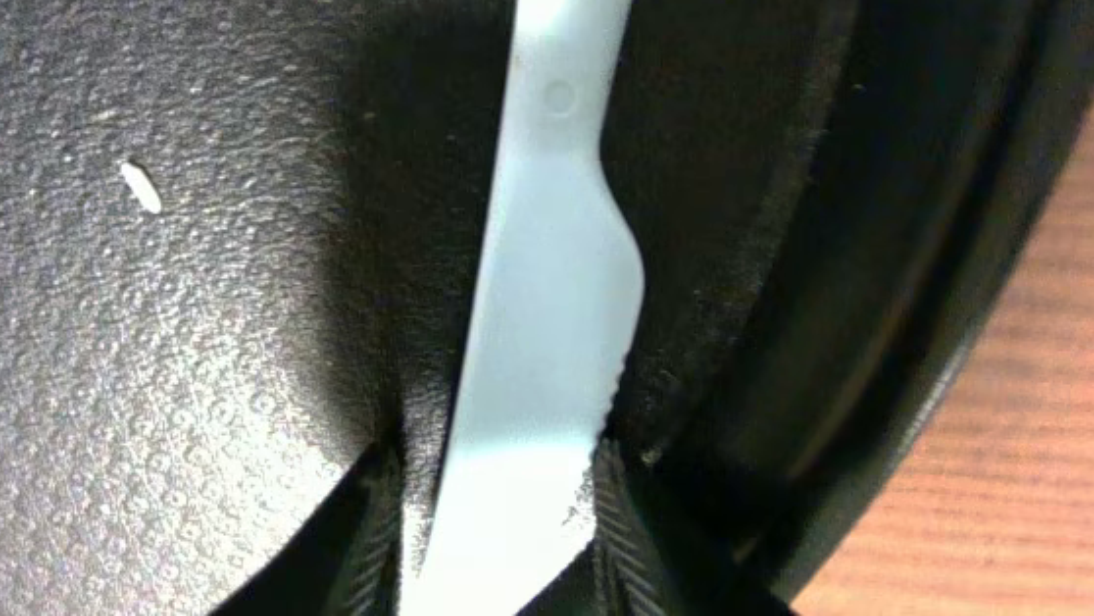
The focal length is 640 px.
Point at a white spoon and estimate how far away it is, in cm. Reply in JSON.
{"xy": [553, 246], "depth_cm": 8.6}
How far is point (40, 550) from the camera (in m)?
0.10
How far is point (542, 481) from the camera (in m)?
0.10
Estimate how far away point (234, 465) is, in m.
0.10
